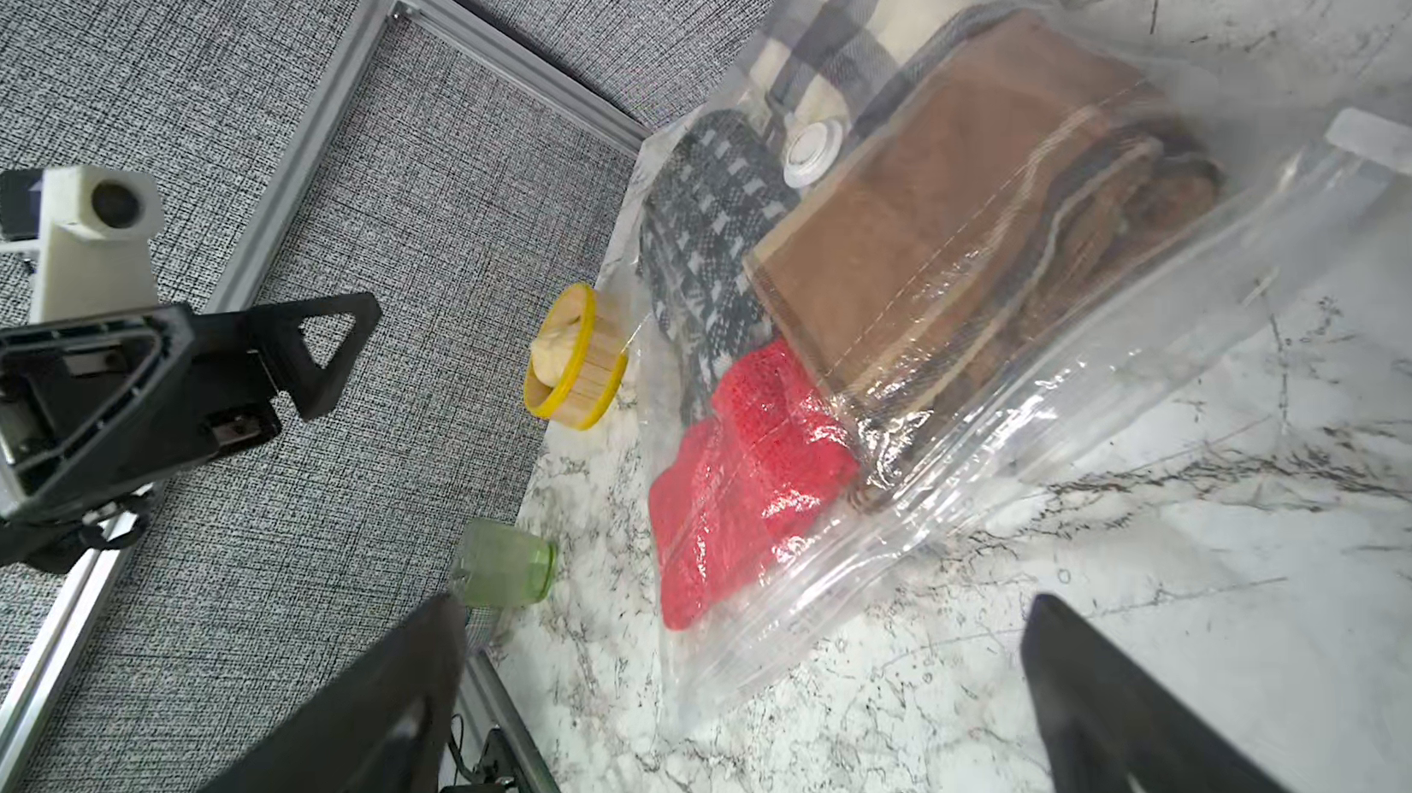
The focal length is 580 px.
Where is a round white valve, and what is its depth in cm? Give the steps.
Pixel: (811, 152)
Endpoints: (796, 188), (826, 119)
Apparent size = √((826 - 796)² + (188 - 119)²) = 75 px
True size ≈ 5.1 cm
Distance from the camera = focal length · true size / apparent size = 580 · 5.1 / 75 = 39.4 cm
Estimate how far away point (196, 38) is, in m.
0.673
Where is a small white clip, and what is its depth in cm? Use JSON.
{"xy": [1385, 140], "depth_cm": 22.0}
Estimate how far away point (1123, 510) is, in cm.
24.8
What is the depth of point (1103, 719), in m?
0.073
